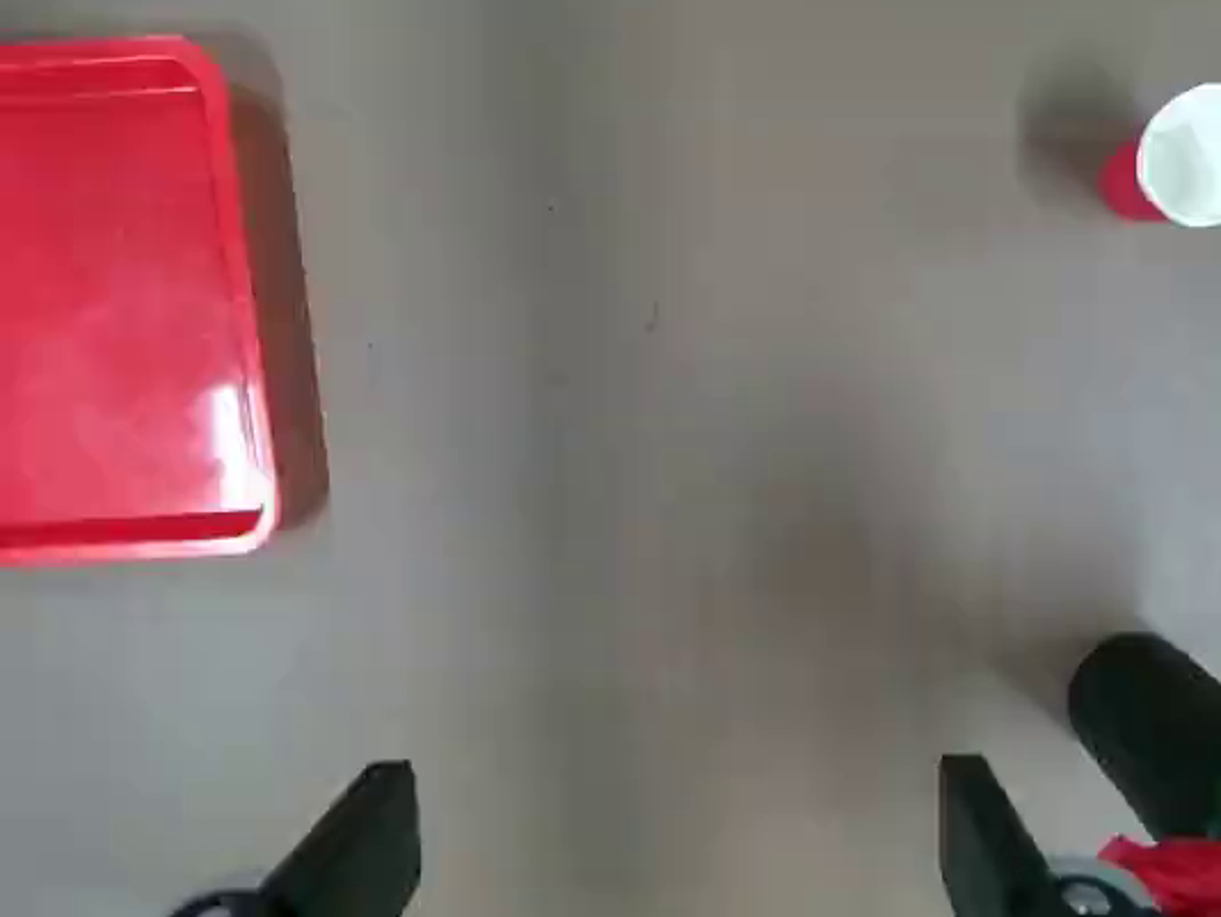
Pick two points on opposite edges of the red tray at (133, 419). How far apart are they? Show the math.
Actual size ≈ 33.2 cm
Edge pixels: (122, 38), (140, 557)
Size in the image = sqrt((140 - 122)^2 + (557 - 38)^2) = 519 px
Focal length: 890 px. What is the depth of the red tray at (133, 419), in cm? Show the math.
Distance from the camera = focal length * actual size / size in the image = 890 * 33.2 / 519 = 56.9 cm
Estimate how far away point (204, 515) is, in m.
0.619
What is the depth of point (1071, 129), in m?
0.564
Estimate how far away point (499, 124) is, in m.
0.575
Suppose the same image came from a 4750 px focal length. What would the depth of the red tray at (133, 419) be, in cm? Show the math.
Distance from the camera = focal length * actual size / size in the image = 4750 * 33.2 / 519 = 303.9 cm
